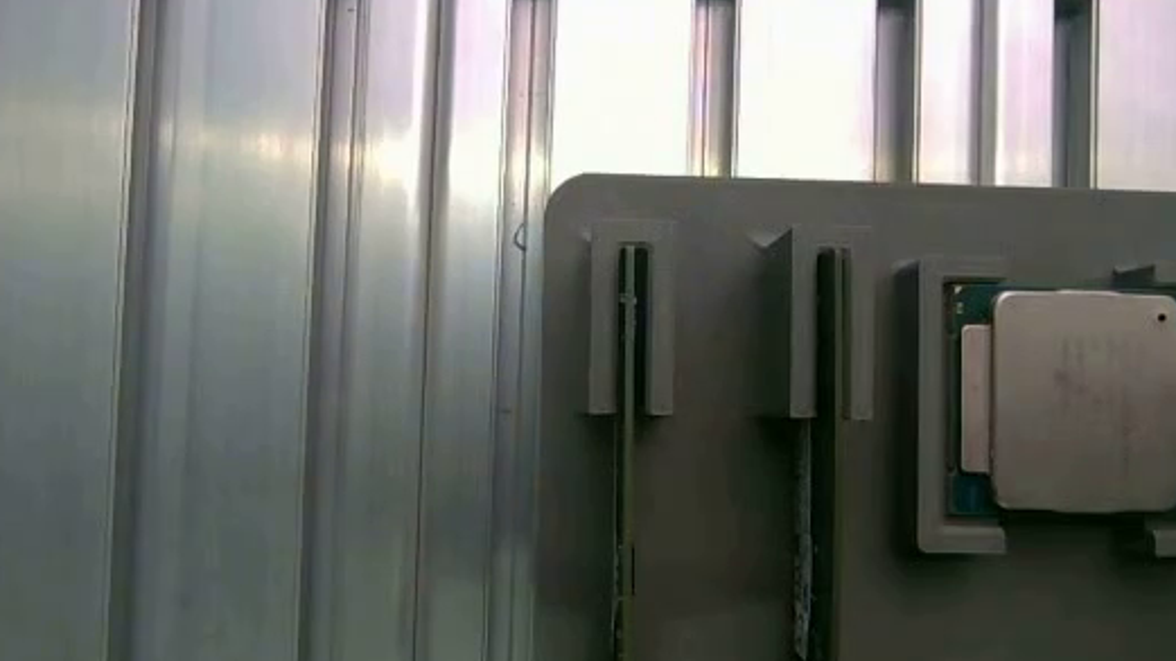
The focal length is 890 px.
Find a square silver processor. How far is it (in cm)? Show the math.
Location: (1086, 373)
Edge pixels: (1087, 292), (1087, 513)
Apparent size = 513 − 292 = 221 px
Actual size ≈ 4.3 cm
Distance = focal length × actual size ÷ apparent size = 890 × 4.3 ÷ 221 = 17.3 cm
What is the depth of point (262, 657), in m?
0.185
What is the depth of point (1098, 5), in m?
0.195
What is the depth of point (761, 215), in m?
0.184
